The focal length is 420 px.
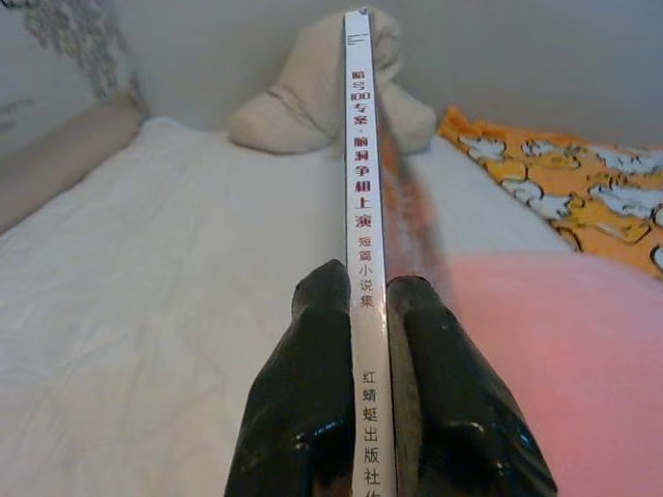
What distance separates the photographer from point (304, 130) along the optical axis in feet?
2.985

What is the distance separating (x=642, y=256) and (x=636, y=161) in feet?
1.718

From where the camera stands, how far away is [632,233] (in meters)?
0.655

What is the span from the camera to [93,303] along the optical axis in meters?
0.450

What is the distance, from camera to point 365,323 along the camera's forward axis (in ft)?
0.307

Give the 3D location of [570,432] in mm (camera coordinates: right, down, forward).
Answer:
(119, 92, 211)

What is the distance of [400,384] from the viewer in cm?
7.7

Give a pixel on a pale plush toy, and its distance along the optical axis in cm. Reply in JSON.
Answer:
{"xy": [312, 93], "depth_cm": 90.2}

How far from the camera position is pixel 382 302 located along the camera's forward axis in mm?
96

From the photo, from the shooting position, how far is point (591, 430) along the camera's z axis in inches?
8.26

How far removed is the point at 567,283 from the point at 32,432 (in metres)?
0.414

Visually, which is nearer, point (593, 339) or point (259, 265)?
point (593, 339)

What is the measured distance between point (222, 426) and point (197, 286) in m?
0.198

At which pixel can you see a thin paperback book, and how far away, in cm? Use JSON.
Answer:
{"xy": [362, 155], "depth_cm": 11.3}

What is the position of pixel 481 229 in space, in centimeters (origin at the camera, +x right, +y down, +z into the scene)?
(23.2, -3.2, 66.4)

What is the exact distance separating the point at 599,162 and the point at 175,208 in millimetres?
924

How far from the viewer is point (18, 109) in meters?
0.629

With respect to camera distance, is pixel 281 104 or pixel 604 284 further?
pixel 281 104

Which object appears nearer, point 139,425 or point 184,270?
point 139,425
